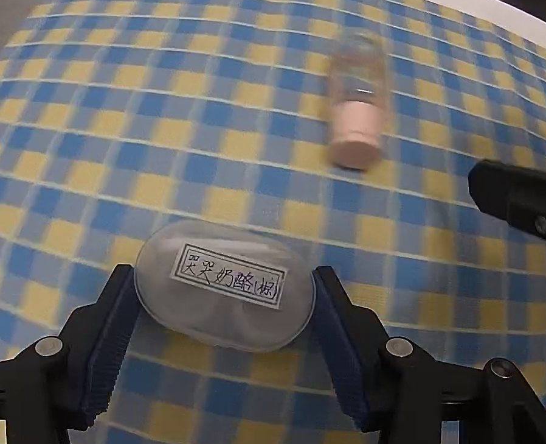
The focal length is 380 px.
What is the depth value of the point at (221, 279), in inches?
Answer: approx. 4.3 in
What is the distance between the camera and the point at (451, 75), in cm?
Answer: approx. 17.9 cm
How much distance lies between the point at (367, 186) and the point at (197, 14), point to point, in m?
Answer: approx. 0.127 m
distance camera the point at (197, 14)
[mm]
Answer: approx. 176 mm
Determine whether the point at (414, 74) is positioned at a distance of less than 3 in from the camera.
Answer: no
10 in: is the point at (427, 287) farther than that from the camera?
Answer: no
